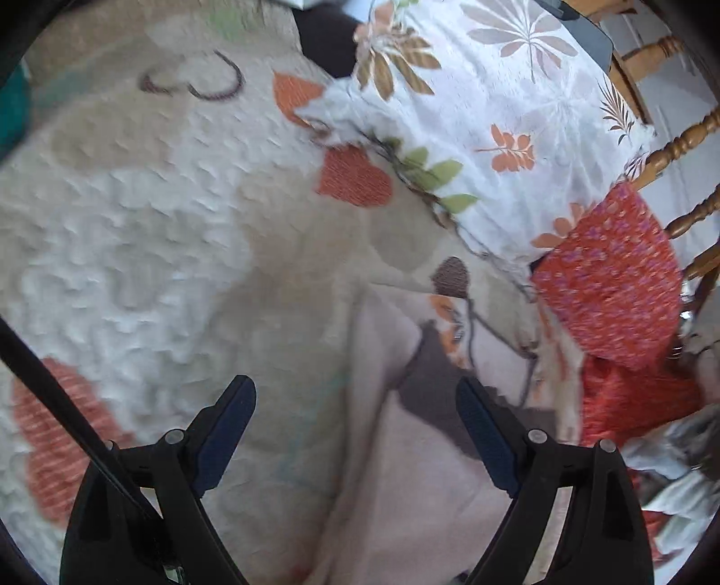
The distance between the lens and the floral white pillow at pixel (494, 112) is 9in.
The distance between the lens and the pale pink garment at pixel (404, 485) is 6in.
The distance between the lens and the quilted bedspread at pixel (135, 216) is 5in.
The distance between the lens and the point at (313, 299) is 8in.
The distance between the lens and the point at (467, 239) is 13in.
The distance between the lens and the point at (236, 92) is 7in.
